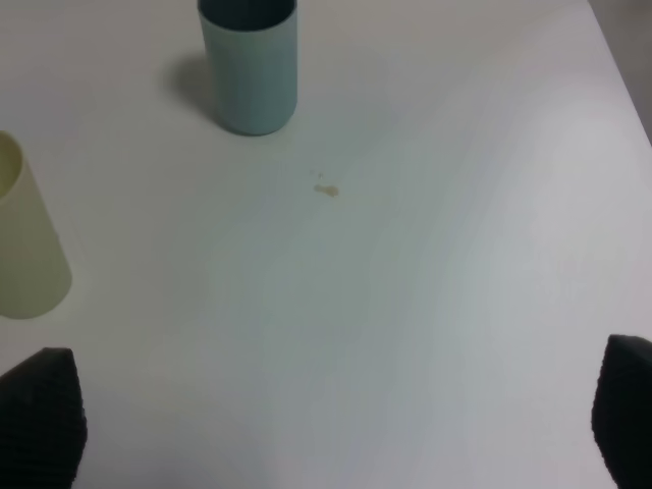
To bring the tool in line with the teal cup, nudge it left.
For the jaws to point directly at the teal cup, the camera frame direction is up.
